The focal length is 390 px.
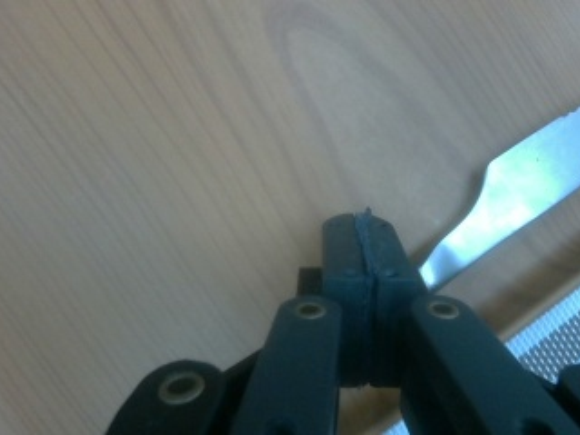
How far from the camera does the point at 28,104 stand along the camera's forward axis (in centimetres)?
12.1

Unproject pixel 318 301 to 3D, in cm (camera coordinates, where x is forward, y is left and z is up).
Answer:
(7.4, -0.5, -1.6)

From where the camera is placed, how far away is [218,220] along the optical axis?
117 millimetres

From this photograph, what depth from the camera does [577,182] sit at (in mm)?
112

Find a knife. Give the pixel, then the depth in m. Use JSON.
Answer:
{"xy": [570, 151], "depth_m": 0.110}

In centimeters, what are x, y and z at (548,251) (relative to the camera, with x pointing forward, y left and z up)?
(11.0, -7.6, -1.0)

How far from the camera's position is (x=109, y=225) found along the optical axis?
119mm

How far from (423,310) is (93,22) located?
12.5 cm

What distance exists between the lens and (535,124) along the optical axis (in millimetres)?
116

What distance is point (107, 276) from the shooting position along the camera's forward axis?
11.8 centimetres

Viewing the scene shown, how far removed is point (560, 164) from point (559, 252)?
2.6 centimetres

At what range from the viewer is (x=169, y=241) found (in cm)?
11.8

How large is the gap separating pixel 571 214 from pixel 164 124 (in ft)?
0.410

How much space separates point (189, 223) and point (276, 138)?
3.6 cm

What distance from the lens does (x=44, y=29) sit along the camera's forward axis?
123mm
